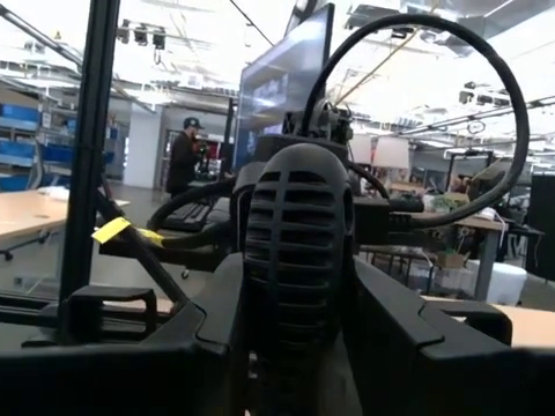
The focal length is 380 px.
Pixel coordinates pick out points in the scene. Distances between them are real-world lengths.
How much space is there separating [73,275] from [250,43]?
181.60 inches

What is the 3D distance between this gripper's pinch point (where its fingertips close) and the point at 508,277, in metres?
3.529

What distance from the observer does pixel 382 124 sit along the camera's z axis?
15.544 ft

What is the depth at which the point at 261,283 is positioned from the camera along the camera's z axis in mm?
90

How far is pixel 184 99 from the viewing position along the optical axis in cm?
476.3

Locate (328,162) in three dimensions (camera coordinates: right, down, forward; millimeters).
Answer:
(13, -11, 94)

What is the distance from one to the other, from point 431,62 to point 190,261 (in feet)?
14.865

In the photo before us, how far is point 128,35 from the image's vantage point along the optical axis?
4.565 metres

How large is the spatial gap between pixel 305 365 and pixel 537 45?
5003mm

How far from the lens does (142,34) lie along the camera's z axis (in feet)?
14.936

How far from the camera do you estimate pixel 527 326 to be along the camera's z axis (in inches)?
41.99

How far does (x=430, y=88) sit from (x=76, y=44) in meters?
4.262

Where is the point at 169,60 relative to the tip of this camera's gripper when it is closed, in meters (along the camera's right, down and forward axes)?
(-1.381, -1.890, 4.567)

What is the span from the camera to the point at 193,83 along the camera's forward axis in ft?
15.606

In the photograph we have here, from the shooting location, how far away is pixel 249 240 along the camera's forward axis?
9.3 centimetres

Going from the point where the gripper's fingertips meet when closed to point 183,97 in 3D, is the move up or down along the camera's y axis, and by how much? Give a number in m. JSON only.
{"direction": "up", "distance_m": 1.440}

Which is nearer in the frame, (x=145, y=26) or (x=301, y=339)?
(x=301, y=339)

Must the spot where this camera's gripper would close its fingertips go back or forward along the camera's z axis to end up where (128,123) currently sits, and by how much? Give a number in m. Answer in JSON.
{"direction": "forward", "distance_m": 4.541}

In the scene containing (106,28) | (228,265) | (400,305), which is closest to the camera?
(400,305)

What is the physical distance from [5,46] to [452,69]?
5294 millimetres

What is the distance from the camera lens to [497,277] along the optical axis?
304.6 cm

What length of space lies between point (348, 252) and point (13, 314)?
2.423ft

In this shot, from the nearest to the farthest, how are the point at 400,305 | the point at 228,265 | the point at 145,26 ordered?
1. the point at 400,305
2. the point at 228,265
3. the point at 145,26

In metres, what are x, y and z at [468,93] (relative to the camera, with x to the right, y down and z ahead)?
(2.377, -1.431, 4.678)

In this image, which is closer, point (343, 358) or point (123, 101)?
point (343, 358)

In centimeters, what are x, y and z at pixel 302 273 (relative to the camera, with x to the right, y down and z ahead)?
(0.6, 1.6, 8.9)

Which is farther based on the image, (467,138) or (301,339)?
(467,138)
